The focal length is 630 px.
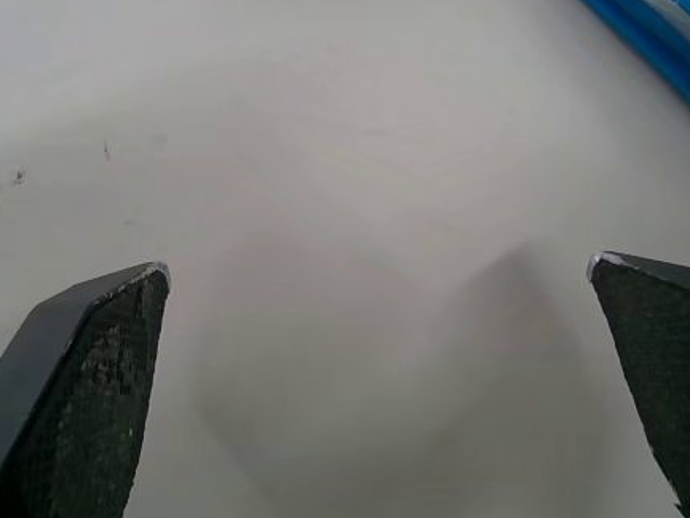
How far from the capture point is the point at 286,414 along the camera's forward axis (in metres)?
0.107

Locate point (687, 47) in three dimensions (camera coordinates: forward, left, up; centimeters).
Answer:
(14.8, -8.2, 5.0)

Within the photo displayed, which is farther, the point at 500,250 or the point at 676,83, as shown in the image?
the point at 676,83

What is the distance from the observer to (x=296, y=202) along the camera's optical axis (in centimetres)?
12.8

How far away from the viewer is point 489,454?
106 mm

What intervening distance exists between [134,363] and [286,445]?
1.26 inches

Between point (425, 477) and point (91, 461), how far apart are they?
2.16 inches

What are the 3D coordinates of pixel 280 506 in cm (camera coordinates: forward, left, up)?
(10.0, 1.0, -3.8)

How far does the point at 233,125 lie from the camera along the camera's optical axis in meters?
0.138

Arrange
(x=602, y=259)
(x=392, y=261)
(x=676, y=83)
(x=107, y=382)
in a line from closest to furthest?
1. (x=107, y=382)
2. (x=602, y=259)
3. (x=392, y=261)
4. (x=676, y=83)

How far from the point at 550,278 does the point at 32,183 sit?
10.7 centimetres

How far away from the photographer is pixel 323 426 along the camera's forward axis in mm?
107

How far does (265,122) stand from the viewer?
0.138 m

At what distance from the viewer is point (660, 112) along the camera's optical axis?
147mm

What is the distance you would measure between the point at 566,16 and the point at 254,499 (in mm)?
139

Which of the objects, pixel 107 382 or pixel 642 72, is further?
pixel 642 72

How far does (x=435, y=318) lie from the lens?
0.117 metres

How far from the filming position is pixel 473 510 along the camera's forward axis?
102mm

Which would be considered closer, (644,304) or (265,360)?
(644,304)

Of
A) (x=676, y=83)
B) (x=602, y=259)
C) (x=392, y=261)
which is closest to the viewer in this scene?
(x=602, y=259)

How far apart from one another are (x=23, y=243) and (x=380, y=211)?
0.071 meters

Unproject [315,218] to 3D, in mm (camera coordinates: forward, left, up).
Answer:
(126, 6, 8)
